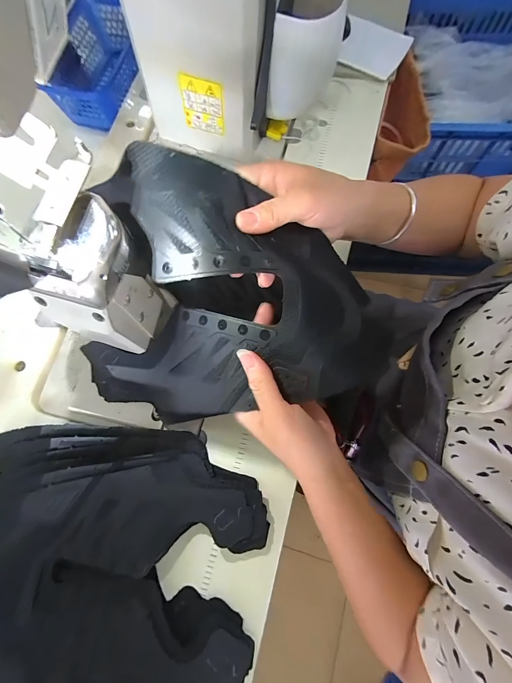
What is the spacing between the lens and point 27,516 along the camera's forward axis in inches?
11.18

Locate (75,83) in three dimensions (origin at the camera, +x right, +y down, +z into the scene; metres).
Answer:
(-0.272, -0.387, 0.436)

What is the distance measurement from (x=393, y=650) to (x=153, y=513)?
236mm

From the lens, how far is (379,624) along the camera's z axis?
0.799 feet

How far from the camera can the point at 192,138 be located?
0.38 metres

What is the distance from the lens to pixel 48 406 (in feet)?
1.02

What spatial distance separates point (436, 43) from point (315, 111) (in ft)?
2.24

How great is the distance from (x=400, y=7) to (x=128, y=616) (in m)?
1.05

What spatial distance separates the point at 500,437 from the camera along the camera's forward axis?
17.8 cm

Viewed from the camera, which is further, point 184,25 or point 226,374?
point 184,25

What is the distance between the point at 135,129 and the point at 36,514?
471mm

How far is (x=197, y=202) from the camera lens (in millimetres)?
202

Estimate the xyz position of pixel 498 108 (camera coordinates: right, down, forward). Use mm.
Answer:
(580, -556, 693)

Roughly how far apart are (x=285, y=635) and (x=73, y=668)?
3.726 ft

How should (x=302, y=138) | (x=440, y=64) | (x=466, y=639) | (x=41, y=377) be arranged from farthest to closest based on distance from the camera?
(x=440, y=64)
(x=302, y=138)
(x=41, y=377)
(x=466, y=639)

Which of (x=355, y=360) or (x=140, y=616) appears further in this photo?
(x=140, y=616)

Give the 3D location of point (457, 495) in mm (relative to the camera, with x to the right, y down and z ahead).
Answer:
(137, 105, 197)

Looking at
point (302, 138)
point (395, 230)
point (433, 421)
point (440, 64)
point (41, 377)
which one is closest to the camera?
point (433, 421)

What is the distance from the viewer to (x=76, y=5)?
1.318 feet

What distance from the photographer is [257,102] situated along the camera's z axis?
34.7cm

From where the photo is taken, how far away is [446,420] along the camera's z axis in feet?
0.75

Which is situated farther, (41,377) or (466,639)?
(41,377)

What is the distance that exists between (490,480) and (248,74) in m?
0.40
